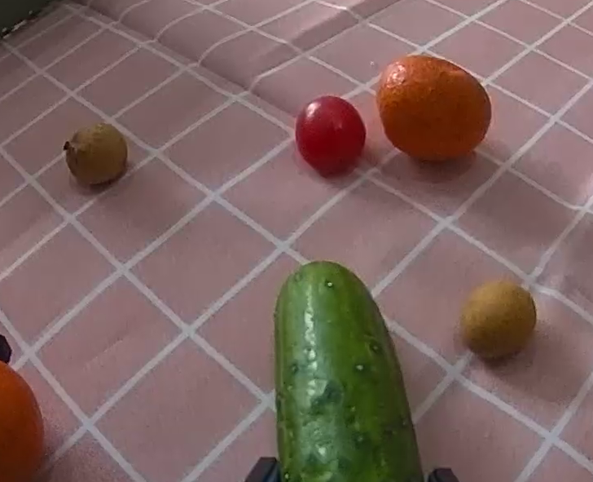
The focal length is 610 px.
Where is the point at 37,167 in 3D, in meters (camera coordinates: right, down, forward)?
(-0.120, -0.037, 0.266)

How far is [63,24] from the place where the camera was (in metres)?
0.347

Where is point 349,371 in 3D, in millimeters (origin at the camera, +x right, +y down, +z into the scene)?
(12, 30, 137)

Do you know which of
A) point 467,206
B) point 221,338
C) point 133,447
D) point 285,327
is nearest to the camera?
point 285,327

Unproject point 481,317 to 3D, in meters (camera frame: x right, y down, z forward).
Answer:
(0.058, 0.023, 0.185)

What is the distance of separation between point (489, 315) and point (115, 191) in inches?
6.25

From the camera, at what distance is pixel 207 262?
224 mm

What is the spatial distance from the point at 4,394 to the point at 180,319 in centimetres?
6.9

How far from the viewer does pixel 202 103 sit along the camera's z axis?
282 mm

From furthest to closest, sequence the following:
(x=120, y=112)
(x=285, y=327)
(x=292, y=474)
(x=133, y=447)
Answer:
(x=120, y=112), (x=133, y=447), (x=285, y=327), (x=292, y=474)

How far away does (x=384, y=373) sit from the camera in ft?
0.460

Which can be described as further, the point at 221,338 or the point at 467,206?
the point at 467,206

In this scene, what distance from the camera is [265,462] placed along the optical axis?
0.136 m

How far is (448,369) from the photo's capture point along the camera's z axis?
0.191 m

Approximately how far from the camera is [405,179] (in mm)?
244

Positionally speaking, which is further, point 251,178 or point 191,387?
point 251,178

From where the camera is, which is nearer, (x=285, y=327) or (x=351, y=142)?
(x=285, y=327)

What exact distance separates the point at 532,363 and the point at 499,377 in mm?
13

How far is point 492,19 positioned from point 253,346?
23.8 cm

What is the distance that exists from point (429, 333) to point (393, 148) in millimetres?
90

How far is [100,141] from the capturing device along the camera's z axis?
0.241m

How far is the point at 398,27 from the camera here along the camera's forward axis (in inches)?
12.50

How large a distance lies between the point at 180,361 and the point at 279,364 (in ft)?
0.199
